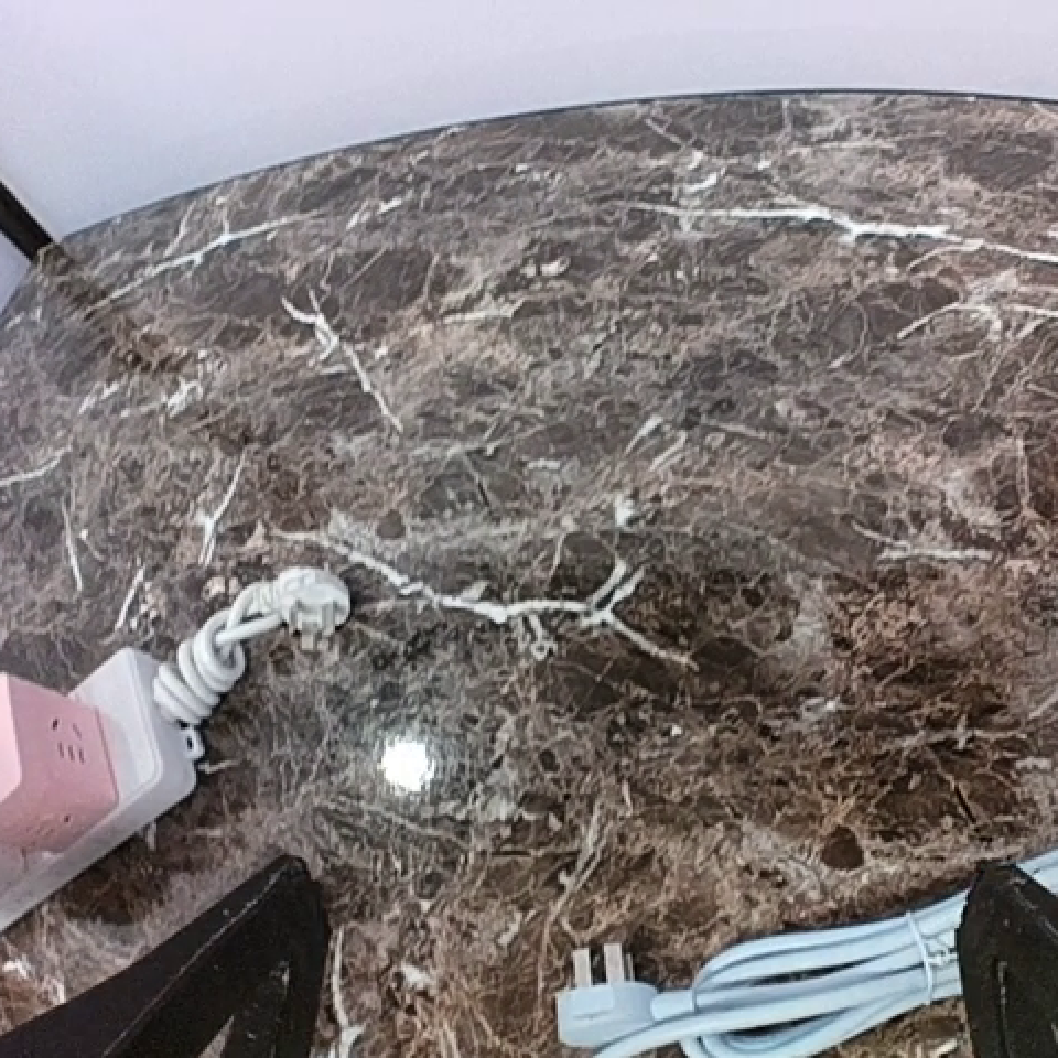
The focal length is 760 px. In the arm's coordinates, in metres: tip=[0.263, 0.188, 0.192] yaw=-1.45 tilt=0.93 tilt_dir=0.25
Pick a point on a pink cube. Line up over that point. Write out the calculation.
Pink cube: pixel (34, 759)
Spot straight below the gripper: (732, 896)
Gap right in the picture: about -0.284 m
Gap up in the picture: about 0.026 m
Picture right, in the arm's axes = (cos(yaw), sin(yaw)) = (cos(-1.45), sin(-1.45)) = (0.121, -0.993)
Picture up, in the arm's axes = (-sin(yaw), cos(yaw)) = (0.993, 0.121)
Move = gap right * picture right + gap up * picture up = -0.284 * (0.121, -0.993) + 0.026 * (0.993, 0.121) = (-0.009, 0.285) m
Goal = tip + move = (0.263, 0.188) + (-0.009, 0.285) = (0.254, 0.473) m
Length of the move = sqrt((-0.009)^2 + 0.285^2) = 0.285 m
Lined up already (within 0.02 m)? 0.285 >= 0.02, so no
